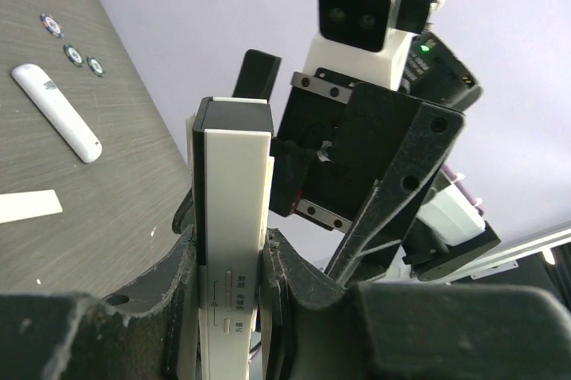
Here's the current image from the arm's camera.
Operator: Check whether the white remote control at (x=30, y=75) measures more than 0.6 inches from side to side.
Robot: yes
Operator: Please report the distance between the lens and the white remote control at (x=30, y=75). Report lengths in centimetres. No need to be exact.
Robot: 42 centimetres
